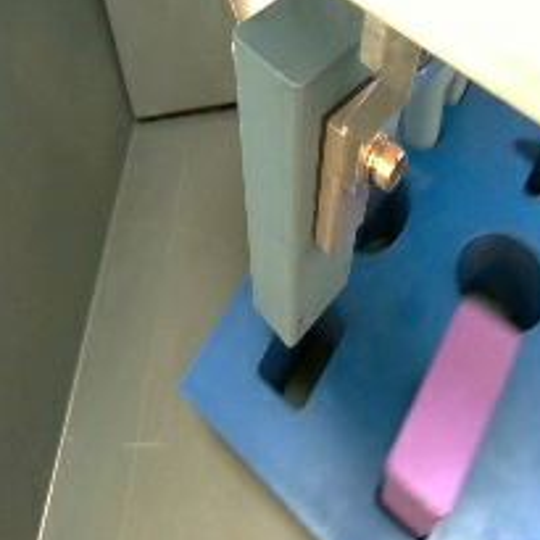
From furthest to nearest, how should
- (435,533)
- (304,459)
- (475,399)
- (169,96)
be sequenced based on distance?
1. (169,96)
2. (304,459)
3. (435,533)
4. (475,399)

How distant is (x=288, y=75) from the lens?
0.346 feet

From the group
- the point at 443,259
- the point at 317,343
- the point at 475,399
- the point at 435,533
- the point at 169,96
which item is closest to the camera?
the point at 475,399

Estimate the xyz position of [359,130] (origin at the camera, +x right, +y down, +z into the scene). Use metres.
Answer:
(0.025, -0.030, 0.116)

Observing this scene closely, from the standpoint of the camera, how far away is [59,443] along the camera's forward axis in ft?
0.868

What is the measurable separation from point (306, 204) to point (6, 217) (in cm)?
21.2

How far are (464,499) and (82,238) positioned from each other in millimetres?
273

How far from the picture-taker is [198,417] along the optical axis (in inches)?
9.96

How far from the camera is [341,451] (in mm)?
181

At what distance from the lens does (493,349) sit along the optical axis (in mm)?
135

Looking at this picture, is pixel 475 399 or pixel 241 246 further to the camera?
pixel 241 246

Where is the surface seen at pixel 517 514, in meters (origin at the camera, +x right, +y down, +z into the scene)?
(0.097, 0.072, 0.158)

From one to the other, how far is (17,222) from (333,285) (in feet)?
0.674

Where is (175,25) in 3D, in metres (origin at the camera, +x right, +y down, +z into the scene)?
(-0.078, -0.151, 0.340)

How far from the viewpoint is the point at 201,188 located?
12.87 inches

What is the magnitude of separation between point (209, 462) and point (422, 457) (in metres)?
0.147

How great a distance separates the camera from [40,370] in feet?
0.859

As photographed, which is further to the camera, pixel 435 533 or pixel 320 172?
pixel 435 533

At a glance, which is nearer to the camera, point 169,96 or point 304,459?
point 304,459

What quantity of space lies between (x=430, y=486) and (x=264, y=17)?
0.377ft

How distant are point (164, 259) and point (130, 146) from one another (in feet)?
0.341

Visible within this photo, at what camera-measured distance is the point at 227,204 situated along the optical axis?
0.315m

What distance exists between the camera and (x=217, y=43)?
339 millimetres
